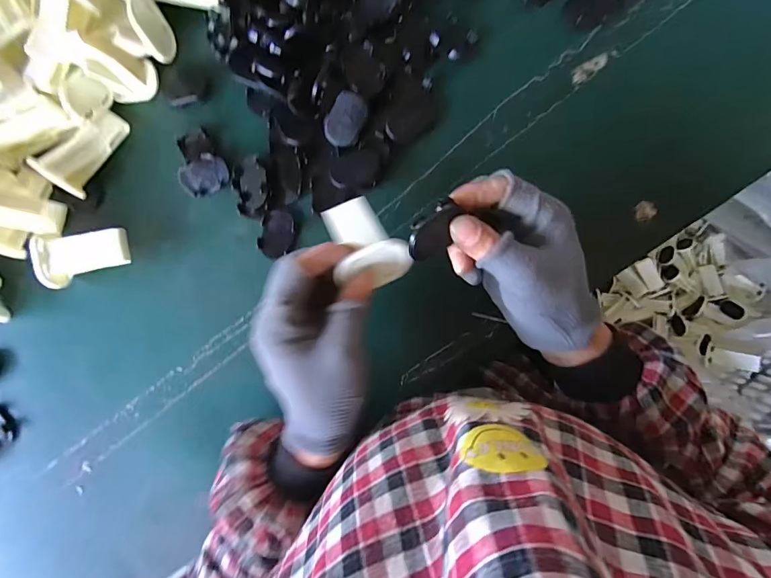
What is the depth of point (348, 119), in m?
0.33
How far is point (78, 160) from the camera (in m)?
0.33
